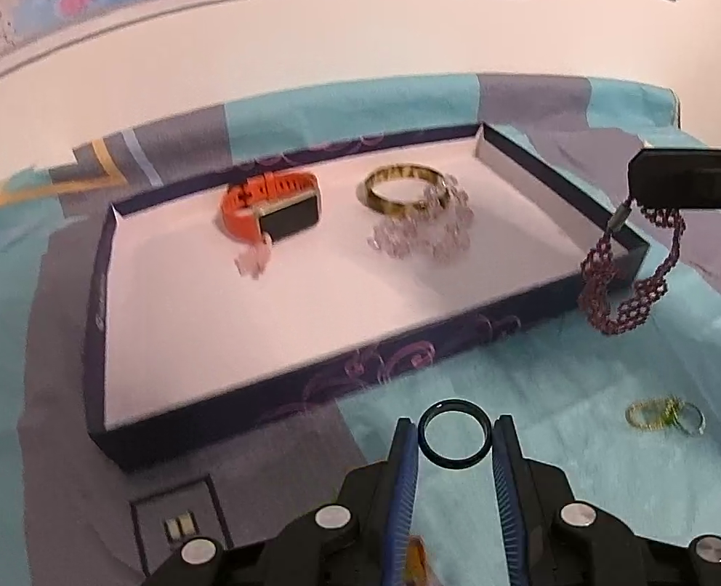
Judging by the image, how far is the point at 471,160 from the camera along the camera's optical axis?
0.35 m

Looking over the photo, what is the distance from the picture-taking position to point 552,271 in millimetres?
248

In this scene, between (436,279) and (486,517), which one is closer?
(486,517)

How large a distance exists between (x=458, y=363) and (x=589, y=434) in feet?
0.23

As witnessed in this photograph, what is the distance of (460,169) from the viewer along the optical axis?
34.0 cm

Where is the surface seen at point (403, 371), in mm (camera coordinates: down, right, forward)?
(35, 19, 196)

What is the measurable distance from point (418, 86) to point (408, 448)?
1.272 feet

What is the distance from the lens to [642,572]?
5.1cm

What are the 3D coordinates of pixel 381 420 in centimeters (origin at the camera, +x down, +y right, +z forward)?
(5.4, 0.8, 18.3)

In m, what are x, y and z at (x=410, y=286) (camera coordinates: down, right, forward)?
(-0.003, 0.027, 0.241)

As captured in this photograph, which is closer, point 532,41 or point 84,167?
point 84,167

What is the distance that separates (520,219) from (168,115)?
0.31 metres

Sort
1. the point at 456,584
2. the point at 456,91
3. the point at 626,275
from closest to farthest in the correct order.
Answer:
the point at 456,584, the point at 626,275, the point at 456,91

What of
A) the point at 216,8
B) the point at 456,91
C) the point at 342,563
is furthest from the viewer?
the point at 456,91

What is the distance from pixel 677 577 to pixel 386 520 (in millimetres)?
56

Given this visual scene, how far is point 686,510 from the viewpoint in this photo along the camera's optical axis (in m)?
0.13

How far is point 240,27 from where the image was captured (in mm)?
327

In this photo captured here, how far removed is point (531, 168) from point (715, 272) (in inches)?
6.26

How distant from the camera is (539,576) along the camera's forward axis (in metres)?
0.06

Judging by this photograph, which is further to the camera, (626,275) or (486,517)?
(626,275)

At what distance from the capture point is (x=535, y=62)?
1.439 feet

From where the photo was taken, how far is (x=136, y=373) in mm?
203

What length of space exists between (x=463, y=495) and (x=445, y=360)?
0.07 metres
